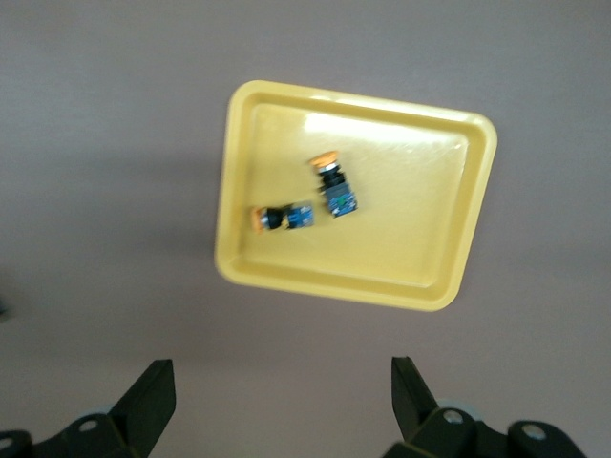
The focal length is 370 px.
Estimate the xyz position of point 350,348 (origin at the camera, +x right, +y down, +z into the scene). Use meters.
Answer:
(0.064, 0.177, 0.553)

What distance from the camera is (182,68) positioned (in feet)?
1.540

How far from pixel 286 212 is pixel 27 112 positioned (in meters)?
0.372

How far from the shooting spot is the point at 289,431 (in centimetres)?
59.0

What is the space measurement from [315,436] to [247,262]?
0.310 metres

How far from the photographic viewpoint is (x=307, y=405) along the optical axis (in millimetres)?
578

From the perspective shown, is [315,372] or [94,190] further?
[315,372]

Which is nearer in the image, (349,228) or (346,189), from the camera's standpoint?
(346,189)

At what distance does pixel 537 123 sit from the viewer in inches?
18.56

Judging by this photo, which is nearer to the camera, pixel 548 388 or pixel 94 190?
pixel 94 190

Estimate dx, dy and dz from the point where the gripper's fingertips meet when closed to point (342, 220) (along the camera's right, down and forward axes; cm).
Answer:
(5.8, -7.3, 34.8)

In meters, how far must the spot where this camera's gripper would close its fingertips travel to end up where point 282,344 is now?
0.408

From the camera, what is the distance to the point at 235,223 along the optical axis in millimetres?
500

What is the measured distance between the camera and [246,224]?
516 mm

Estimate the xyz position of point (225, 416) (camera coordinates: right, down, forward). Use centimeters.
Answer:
(-13.1, 29.8, 58.7)

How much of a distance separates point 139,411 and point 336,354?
18.37 inches

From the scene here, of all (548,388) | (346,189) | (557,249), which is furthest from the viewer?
(548,388)

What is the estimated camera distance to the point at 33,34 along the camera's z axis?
46.5 cm

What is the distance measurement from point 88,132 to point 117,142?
41 millimetres

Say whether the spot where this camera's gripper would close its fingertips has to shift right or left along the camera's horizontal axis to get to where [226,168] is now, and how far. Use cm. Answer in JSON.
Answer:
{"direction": "left", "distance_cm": 9.3}

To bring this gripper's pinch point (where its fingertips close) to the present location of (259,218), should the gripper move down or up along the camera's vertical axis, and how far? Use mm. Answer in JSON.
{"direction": "up", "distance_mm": 76}

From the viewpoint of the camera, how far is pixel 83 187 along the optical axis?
0.508 meters

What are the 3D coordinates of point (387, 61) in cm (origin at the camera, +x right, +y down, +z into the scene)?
(9.9, -21.2, 46.1)

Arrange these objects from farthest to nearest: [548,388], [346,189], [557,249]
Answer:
[548,388] > [557,249] > [346,189]

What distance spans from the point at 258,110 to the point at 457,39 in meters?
0.263

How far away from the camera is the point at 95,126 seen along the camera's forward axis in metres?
0.489

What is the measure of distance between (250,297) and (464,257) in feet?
0.993
